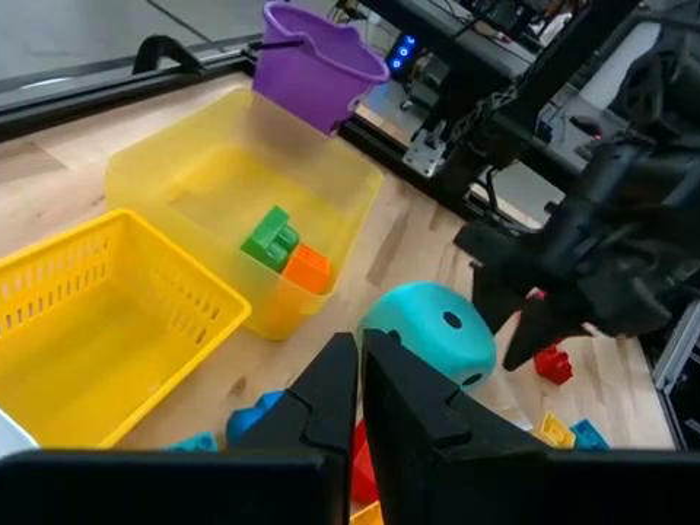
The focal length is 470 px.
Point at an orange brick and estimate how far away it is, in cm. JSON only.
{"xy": [305, 271], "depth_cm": 35.5}
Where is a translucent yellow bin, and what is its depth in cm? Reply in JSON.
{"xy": [241, 161], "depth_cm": 54.0}
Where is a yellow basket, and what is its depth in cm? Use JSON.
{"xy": [79, 325], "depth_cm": 30.7}
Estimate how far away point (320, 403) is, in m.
0.070
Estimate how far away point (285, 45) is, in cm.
50.5
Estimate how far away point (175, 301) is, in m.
0.327
